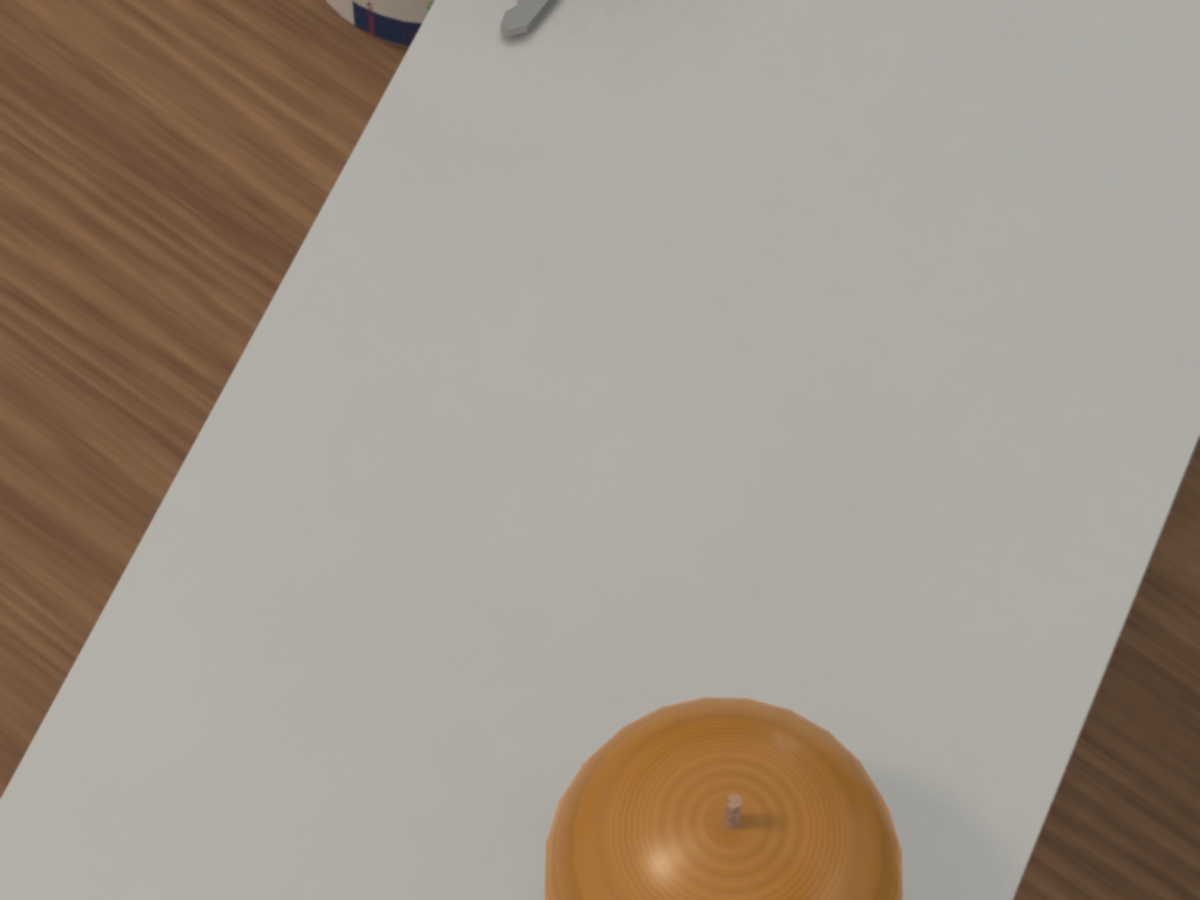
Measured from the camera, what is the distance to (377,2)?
36.03 inches

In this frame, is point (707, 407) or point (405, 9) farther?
point (405, 9)

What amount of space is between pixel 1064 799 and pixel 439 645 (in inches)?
10.35

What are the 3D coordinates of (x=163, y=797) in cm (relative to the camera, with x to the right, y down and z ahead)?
(-7.8, 6.2, 61.9)

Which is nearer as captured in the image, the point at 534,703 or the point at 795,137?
the point at 534,703

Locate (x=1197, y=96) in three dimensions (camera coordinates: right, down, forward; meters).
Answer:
(0.118, -0.070, 0.685)

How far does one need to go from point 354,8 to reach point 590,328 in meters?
0.288

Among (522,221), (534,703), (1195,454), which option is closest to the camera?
(534,703)

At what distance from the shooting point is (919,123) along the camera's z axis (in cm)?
68.1

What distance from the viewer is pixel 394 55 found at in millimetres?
935

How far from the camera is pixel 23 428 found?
0.885 m

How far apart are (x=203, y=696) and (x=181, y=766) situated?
0.014 metres

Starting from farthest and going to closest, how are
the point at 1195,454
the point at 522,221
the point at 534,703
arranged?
the point at 1195,454 > the point at 522,221 > the point at 534,703

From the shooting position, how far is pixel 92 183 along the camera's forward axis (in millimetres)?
916

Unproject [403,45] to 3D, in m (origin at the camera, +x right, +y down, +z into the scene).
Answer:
(-0.053, -0.109, 0.931)

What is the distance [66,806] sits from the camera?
618 millimetres

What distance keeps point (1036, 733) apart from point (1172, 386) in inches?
3.00

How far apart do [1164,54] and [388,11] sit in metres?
0.286

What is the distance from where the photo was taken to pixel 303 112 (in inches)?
36.48

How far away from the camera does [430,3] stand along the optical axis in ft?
2.985

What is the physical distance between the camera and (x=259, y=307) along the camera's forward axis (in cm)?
90.1

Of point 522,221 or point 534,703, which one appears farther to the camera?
point 522,221

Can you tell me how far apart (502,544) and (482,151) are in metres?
0.084
